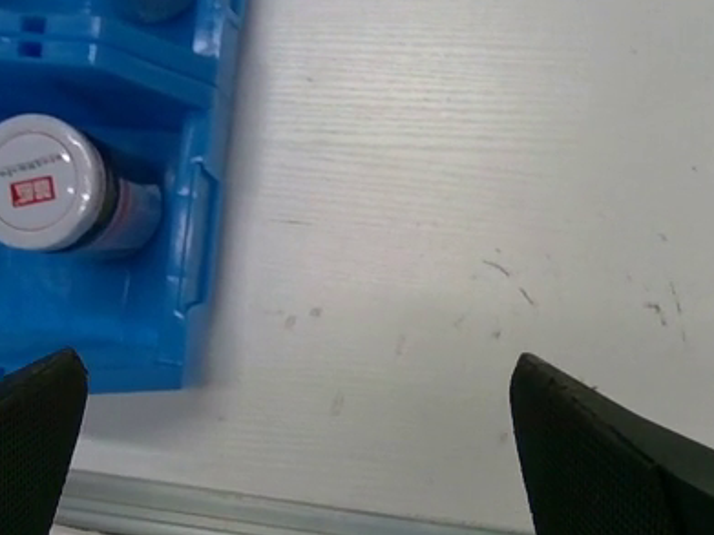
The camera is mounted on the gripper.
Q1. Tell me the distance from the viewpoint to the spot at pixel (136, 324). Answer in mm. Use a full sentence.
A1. The spot at pixel (136, 324) is at a depth of 404 millimetres.

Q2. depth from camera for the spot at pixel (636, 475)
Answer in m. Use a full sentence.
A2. In camera coordinates, the spot at pixel (636, 475) has a depth of 0.091 metres.

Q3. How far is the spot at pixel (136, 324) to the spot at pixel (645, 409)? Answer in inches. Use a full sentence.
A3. The straight-line distance between the spot at pixel (136, 324) and the spot at pixel (645, 409) is 11.2 inches.

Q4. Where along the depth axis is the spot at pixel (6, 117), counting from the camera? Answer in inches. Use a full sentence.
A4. Along the camera's viewing axis, the spot at pixel (6, 117) is 16.2 inches out.

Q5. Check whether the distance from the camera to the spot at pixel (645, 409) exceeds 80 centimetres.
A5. No

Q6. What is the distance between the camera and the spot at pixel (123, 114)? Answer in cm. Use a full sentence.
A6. Measured from the camera, the spot at pixel (123, 114) is 37.7 centimetres away.

